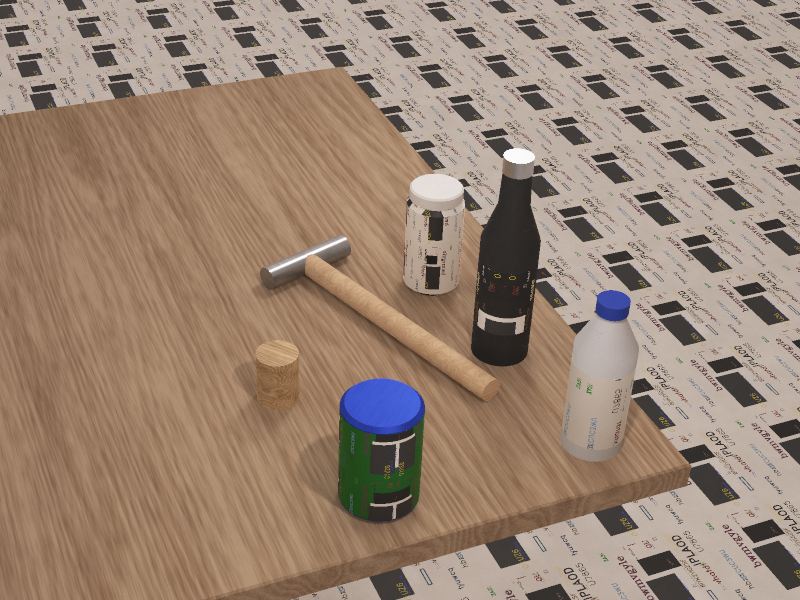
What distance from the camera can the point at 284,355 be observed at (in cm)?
126.5

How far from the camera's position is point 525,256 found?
1.28 m

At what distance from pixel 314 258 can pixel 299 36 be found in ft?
8.44

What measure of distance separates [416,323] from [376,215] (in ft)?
0.74

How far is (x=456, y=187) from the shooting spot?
4.598 ft

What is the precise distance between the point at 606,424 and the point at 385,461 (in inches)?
8.93

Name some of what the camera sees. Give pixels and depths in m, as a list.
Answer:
- jar (433, 234): 1.400 m
- bottle (507, 268): 1.283 m

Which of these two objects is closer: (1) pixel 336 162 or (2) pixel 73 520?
(2) pixel 73 520

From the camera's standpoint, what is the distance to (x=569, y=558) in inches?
86.56

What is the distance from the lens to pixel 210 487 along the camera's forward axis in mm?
1188

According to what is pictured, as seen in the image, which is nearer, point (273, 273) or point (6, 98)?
point (273, 273)

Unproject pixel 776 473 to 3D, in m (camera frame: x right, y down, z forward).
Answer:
(0.691, 0.318, 2.394)

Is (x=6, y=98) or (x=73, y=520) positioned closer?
(x=73, y=520)

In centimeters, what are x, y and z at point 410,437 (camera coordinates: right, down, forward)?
(0.9, 11.7, 111.1)

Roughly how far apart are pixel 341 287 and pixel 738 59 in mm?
2792

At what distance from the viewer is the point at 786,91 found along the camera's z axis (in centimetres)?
373.0

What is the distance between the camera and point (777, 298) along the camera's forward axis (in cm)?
286.3

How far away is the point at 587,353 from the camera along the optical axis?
3.860ft
